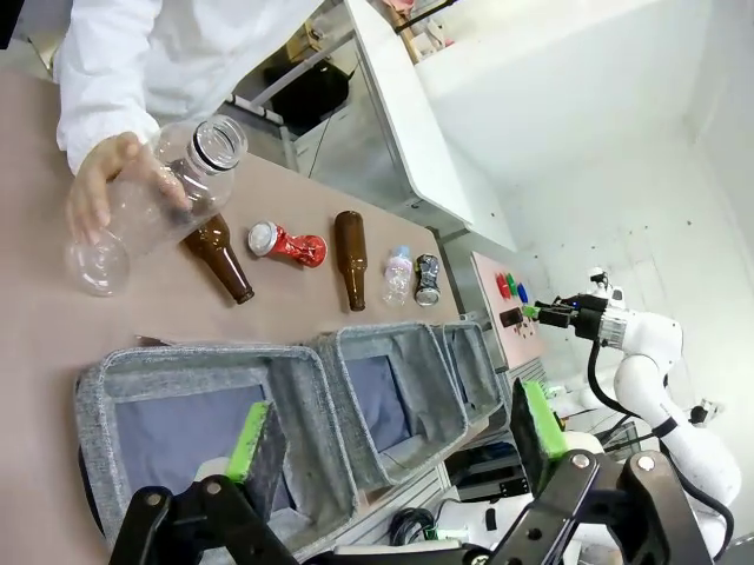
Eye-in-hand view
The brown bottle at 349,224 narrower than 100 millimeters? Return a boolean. True
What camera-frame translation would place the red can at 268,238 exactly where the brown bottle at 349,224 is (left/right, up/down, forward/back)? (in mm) 98 to the right, 49 up, 204 forward
